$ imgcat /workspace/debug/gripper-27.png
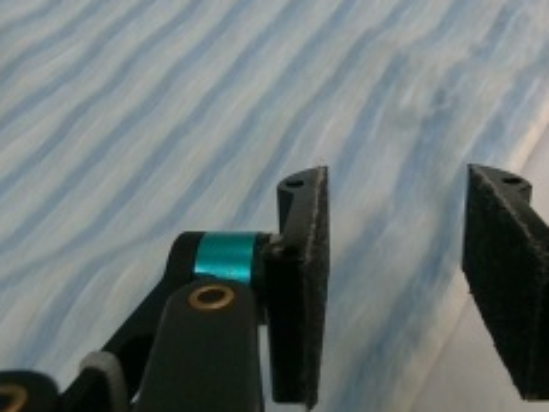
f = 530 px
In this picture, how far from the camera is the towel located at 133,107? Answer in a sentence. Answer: Its depth is about 18.7 centimetres.
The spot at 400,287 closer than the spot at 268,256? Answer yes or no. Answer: No
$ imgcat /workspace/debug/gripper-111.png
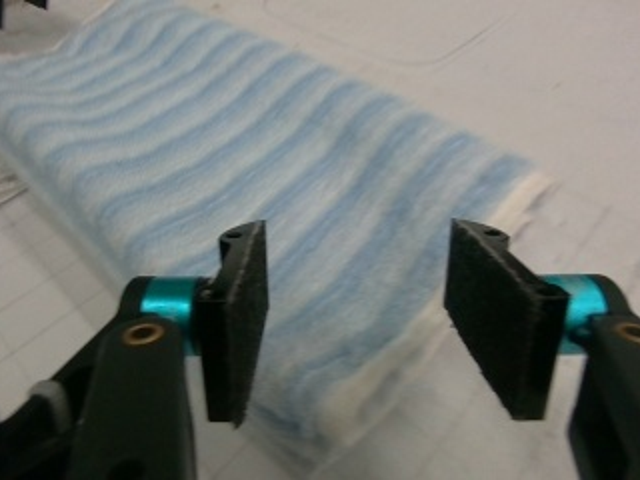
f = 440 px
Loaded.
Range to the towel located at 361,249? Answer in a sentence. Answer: That's 15.7 centimetres.
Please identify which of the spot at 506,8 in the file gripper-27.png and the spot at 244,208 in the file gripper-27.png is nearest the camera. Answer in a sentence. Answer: The spot at 244,208 in the file gripper-27.png is in front.
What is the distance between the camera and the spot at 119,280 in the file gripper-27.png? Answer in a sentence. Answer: It's about 15.3 centimetres away.
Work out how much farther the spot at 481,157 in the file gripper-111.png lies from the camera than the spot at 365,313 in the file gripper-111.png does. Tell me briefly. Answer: About 3.1 centimetres.
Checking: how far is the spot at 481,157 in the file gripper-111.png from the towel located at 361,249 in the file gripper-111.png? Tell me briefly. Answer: Roughly 6.2 centimetres.
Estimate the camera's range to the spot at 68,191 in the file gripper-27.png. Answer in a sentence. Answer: The camera is 17.2 centimetres from the spot at 68,191 in the file gripper-27.png.
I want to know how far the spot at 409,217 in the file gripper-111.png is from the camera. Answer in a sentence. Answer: The spot at 409,217 in the file gripper-111.png sits about 16.2 centimetres away.
